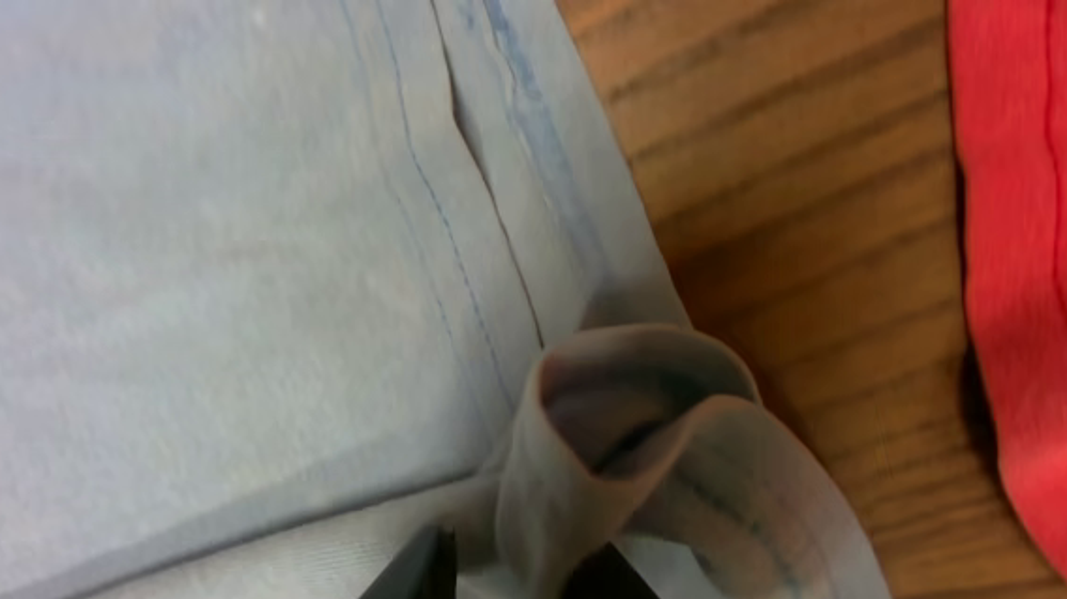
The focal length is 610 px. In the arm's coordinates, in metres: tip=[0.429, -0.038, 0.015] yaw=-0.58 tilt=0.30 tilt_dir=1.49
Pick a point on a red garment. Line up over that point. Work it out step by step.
Red garment: pixel (1032, 46)
Where the gripper would land: (519, 514)
Error right in the image ≈ 0.075 m
Error up in the image ≈ 0.078 m
Image right, in the arm's axes = (cos(yaw), sin(yaw)) = (cos(-0.58), sin(-0.58)) = (0.836, -0.548)
Image up, in the arm's axes = (-sin(yaw), cos(yaw)) = (0.548, 0.836)
Move = error right × image right + error up × image up = 0.075 × (0.836, -0.548) + 0.078 × (0.548, 0.836) = (0.105, 0.024) m
New position = tip + move = (0.429, -0.038) + (0.105, 0.024) = (0.534, -0.014) m
Distance to move = √(0.105² + 0.024²) = 0.108 m
Lined up before the move (within 0.02 m)? 0.108 ≥ 0.02, so no
